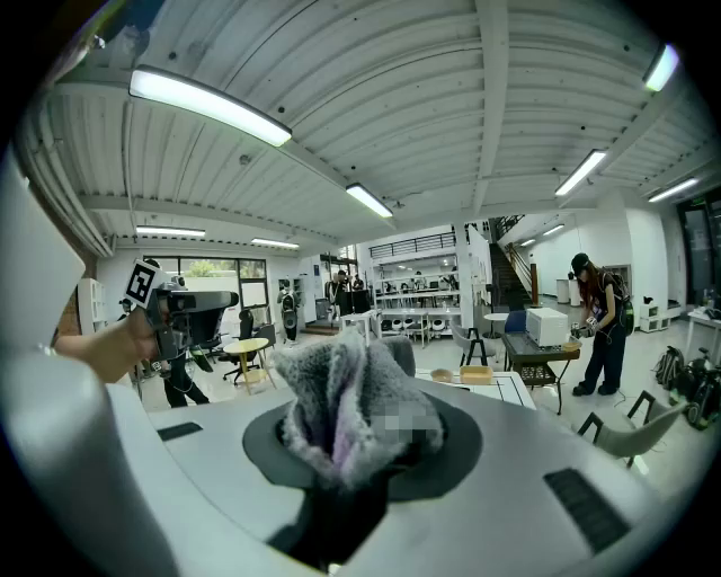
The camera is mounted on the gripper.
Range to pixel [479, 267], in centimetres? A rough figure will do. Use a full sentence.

Pixel [479, 267] is at a depth of 583 cm.

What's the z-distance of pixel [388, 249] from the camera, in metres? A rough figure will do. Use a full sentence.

Looking through the camera, pixel [388, 249] is about 6.95 m away.

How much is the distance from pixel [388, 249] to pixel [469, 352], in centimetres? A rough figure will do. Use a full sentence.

Between pixel [388, 249] and pixel [469, 352], the distance is 577 cm.

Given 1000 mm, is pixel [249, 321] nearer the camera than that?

no

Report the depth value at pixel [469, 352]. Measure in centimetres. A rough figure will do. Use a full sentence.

Seen from the camera, pixel [469, 352] lies at a depth of 172 cm.

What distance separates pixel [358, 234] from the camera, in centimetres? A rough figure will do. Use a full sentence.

The estimated depth of pixel [358, 234] from the camera is 490 cm.

